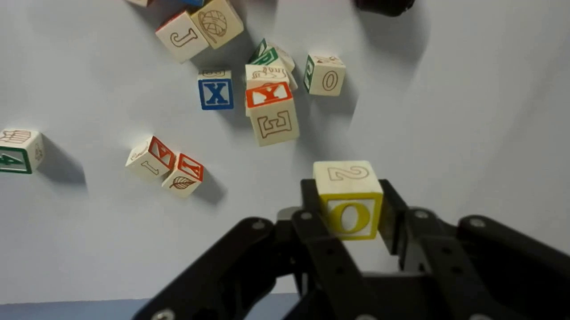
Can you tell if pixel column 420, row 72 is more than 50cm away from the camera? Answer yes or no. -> No.
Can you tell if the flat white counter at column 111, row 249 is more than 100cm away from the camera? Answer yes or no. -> No.
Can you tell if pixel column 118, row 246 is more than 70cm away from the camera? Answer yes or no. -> No.
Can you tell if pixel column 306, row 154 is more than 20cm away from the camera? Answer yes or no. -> Yes.
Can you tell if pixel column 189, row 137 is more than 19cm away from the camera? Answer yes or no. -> Yes.
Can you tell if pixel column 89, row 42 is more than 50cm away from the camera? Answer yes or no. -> No.
